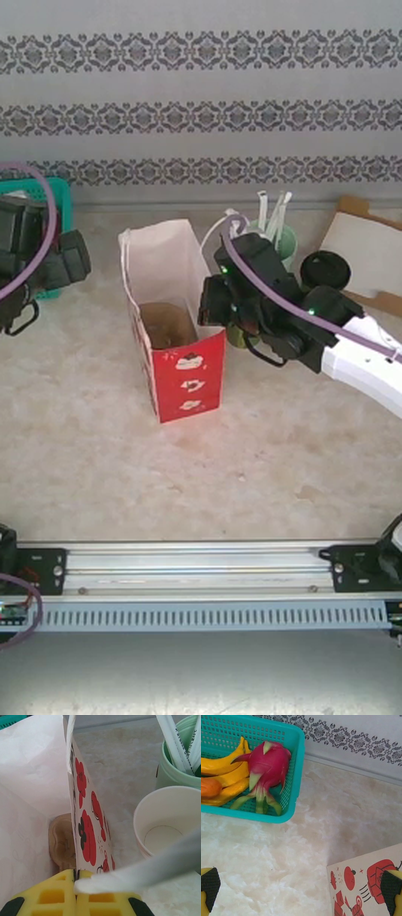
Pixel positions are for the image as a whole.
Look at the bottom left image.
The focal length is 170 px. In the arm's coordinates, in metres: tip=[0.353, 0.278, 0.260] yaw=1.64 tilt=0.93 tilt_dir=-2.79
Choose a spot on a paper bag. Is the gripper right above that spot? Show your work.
Paper bag: pixel (22, 794)
Going straight down, the gripper lands at: (124, 887)
Error right in the image ≈ -0.110 m
Error up in the image ≈ 0.123 m
Image right, in the arm's axes = (cos(yaw), sin(yaw)) = (cos(1.64), sin(1.64)) = (-0.069, 0.998)
Image up, in the arm's axes = (-sin(yaw), cos(yaw)) = (-0.998, -0.069)
Move = error right · image right + error up · image up = -0.110 · (-0.069, 0.998) + 0.123 · (-0.998, -0.069) = (-0.115, -0.118) m
Goal = tip + move = (0.353, 0.278) + (-0.115, -0.118) = (0.238, 0.160) m
Distance to move = √((-0.115)² + (-0.118)²) = 0.165 m
Lined up (within 0.02 m)? 0.165 ≥ 0.02, so no
